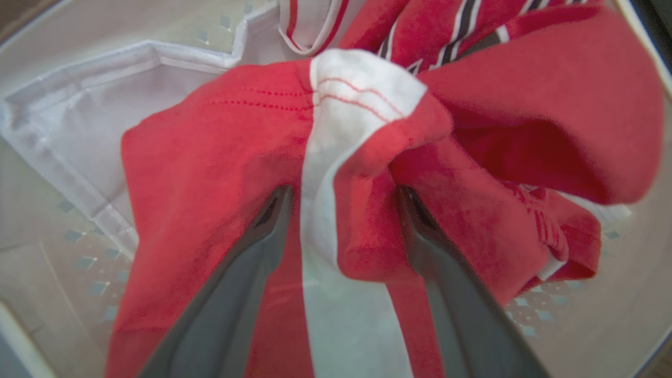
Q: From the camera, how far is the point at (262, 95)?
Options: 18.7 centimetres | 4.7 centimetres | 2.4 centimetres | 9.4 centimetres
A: 9.4 centimetres
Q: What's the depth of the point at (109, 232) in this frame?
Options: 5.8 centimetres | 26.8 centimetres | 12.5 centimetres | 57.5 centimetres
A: 12.5 centimetres
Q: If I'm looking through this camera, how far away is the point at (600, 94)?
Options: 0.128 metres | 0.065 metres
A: 0.065 metres
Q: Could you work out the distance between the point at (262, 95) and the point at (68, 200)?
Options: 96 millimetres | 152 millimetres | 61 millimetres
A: 96 millimetres
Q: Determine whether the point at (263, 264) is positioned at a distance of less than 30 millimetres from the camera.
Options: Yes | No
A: No
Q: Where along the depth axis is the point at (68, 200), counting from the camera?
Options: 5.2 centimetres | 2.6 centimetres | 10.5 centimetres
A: 10.5 centimetres
